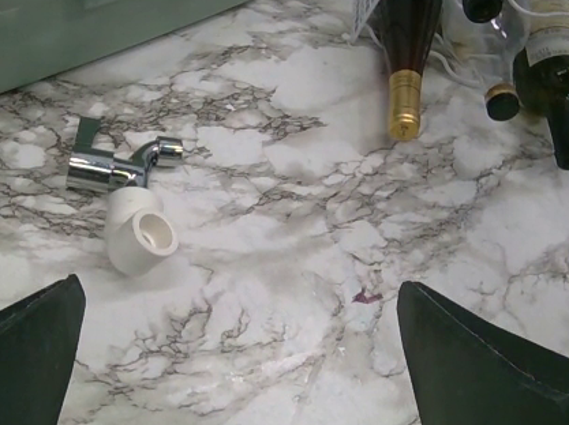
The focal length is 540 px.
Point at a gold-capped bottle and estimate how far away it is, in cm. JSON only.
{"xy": [405, 18], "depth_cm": 52.8}
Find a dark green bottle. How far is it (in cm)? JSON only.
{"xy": [551, 70], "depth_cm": 56.3}
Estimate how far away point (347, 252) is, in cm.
43.5
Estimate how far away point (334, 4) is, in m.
0.595
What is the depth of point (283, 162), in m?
0.457
